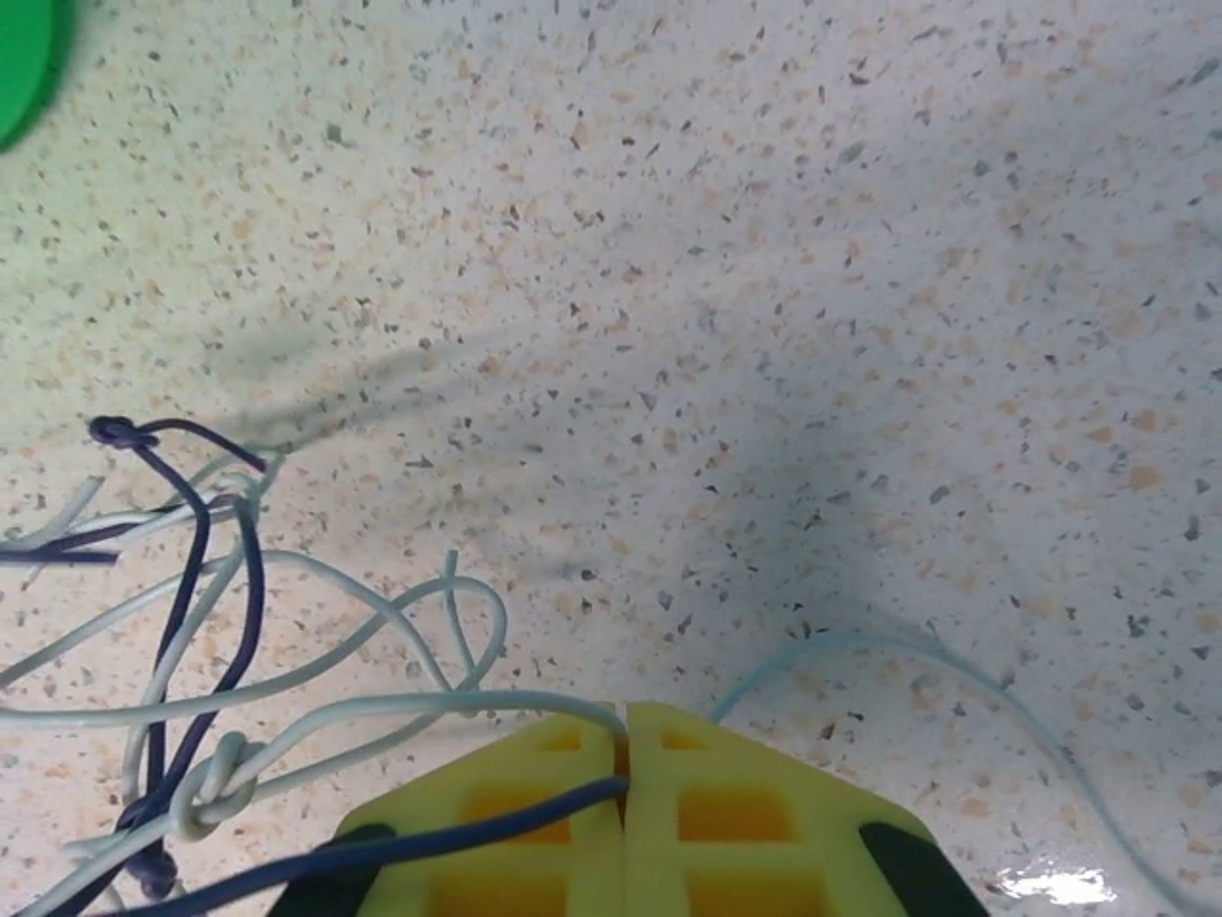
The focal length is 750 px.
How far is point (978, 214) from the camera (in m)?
0.12
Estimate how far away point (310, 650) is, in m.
0.14
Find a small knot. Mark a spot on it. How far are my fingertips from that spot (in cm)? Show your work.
Where the fingertips would meet: pixel (624, 744), depth ≈ 9.3 cm
Small knot: pixel (111, 430), depth ≈ 15.2 cm
Ahead = object depth - fingertip depth = 15.2 - 9.3 = 5.9 cm
Right of the fingertips ≈ -10.5 cm
Down from the fingertips ≈ -4.2 cm
Distance = sqrt(ahead^2 + right^2 + down^2) = sqrt(5.9^2 + (-10.5)^2 + (-4.2)^2) = 12.8 cm
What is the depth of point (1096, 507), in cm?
11.5
